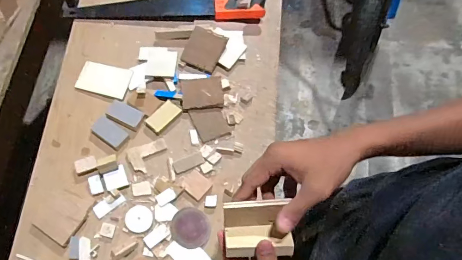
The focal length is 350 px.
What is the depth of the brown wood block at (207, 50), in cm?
81.4
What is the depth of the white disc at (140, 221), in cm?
71.0
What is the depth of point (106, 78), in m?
0.807
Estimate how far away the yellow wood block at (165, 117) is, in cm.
77.0
